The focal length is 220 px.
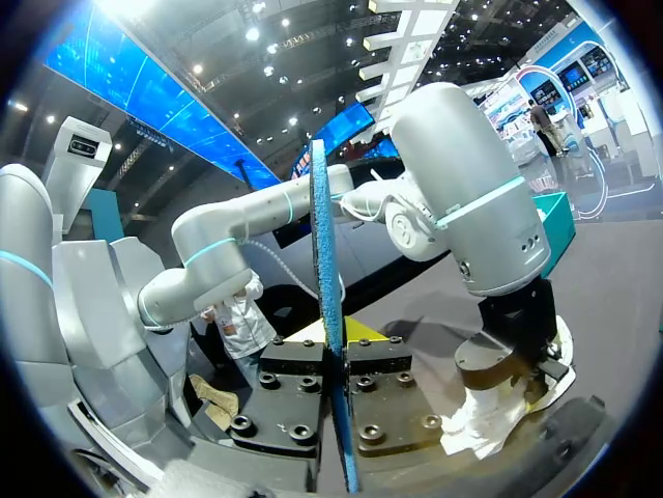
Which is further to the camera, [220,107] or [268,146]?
[268,146]

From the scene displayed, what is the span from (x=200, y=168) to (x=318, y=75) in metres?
4.634

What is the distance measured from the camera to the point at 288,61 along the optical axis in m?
4.187

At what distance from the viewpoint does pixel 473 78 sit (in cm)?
584.6

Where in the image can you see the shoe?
(508, 415)

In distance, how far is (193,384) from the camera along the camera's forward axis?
138.0 centimetres

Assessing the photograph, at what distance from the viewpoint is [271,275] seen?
266.0 centimetres

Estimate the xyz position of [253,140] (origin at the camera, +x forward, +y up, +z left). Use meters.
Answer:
(6.305, 3.229, 2.713)

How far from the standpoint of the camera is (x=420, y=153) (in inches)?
6.72

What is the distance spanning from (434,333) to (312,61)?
645.9 cm

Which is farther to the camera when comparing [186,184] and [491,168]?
[186,184]

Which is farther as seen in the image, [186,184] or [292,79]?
[186,184]

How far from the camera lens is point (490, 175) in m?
0.134

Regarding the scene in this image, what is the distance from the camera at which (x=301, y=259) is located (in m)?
2.691

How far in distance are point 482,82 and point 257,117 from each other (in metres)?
8.658

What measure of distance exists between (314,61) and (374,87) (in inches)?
102.91

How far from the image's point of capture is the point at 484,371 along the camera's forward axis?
13.0 centimetres

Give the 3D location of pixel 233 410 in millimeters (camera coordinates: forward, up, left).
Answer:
(1217, -1364, 822)

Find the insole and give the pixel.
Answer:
[328, 311]
